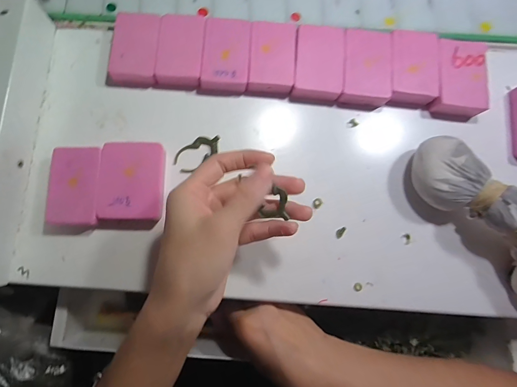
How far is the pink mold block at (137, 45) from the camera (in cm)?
29.1
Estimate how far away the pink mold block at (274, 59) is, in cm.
28.7
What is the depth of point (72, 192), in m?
0.25
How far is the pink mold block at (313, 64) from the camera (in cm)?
28.7
